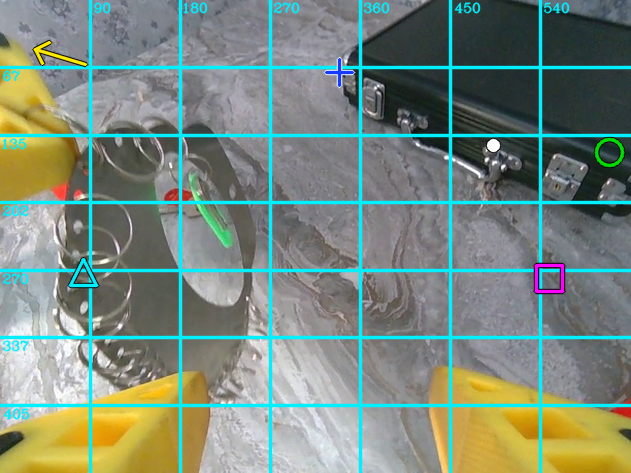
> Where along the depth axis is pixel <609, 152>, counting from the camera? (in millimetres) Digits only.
289
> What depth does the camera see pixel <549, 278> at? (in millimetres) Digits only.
309
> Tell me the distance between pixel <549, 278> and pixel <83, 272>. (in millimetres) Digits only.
313
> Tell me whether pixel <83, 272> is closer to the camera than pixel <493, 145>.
yep
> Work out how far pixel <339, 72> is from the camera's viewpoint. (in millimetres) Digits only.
521
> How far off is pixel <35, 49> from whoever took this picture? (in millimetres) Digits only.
564
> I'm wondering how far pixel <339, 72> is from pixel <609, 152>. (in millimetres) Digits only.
331
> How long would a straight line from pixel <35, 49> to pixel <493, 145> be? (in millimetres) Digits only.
620
